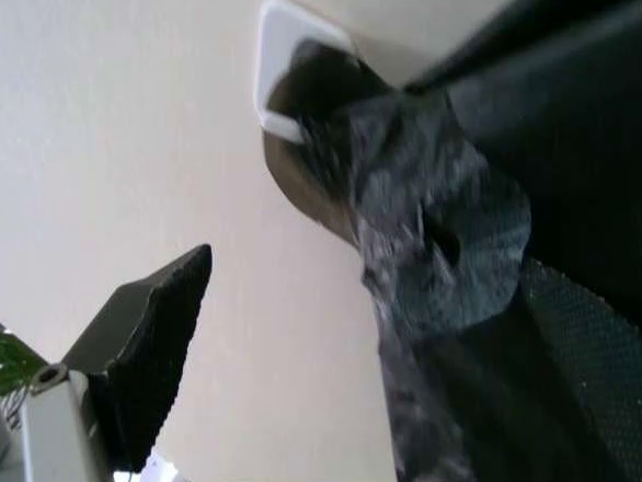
further back: point 203,480 or point 354,365: Point 203,480.
point 252,119 depth value: 21.9 cm.
far object point 178,72 vs point 288,314: Point 288,314.
straight-line distance point 19,106 to point 354,365: 32.5 cm.
camera range to point 121,122: 26.4 cm.
point 19,106 camera range: 30.3 cm.
